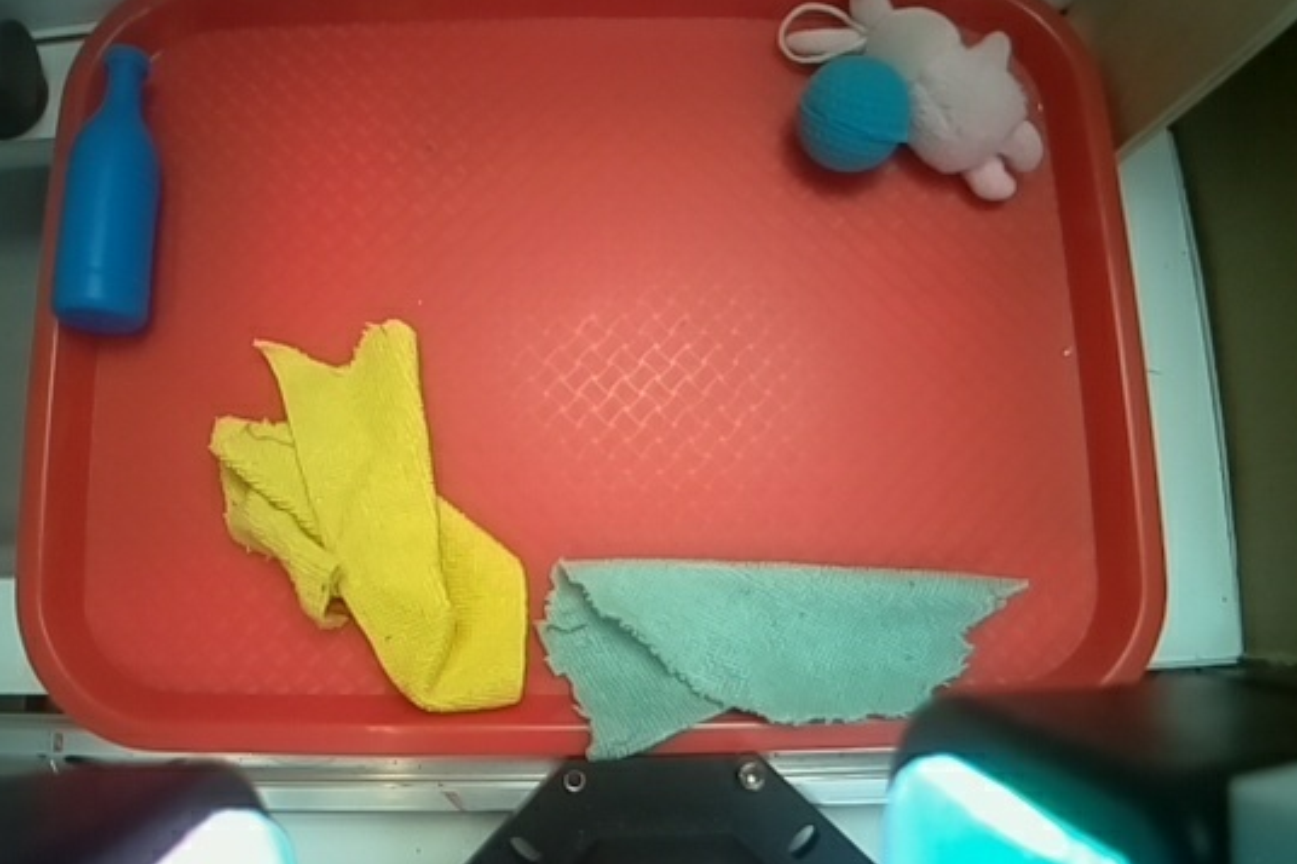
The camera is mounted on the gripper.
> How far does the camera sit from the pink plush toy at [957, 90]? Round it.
It's about 28 centimetres away.
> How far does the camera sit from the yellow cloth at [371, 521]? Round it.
It's about 29 centimetres away.
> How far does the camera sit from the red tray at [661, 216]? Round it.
It's about 31 centimetres away.
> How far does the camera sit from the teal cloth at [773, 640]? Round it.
It's about 29 centimetres away.
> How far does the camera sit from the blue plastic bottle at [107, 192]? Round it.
It's about 29 centimetres away.
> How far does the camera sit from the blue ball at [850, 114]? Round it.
It's about 28 centimetres away.
